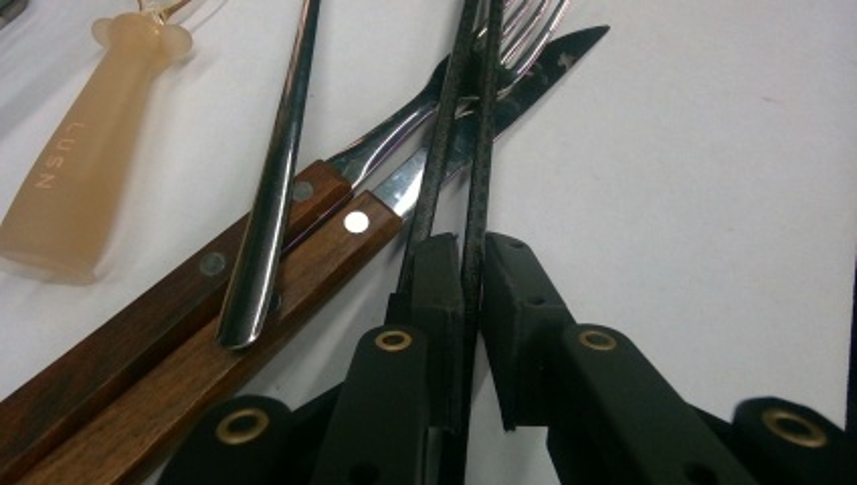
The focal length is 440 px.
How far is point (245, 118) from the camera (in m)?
0.129
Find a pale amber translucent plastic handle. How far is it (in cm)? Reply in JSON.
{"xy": [55, 229], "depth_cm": 9.7}
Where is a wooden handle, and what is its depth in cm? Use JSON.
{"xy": [112, 453], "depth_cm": 8.1}
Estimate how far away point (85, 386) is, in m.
0.087
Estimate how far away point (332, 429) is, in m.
0.052
